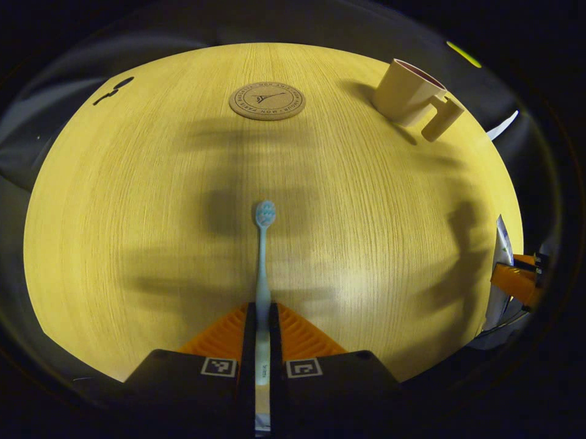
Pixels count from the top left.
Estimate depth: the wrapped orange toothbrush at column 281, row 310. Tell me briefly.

The camera can't see the wrapped orange toothbrush from here.

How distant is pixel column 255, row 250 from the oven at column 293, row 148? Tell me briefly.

There isn't an oven in this view.

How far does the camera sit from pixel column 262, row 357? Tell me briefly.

Seen from the camera, pixel column 262, row 357 lies at a depth of 4.5 inches.

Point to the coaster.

column 268, row 101

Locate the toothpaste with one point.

No toothpaste in view, so I can't say.

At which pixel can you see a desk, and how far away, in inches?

column 130, row 213, 5.4 inches

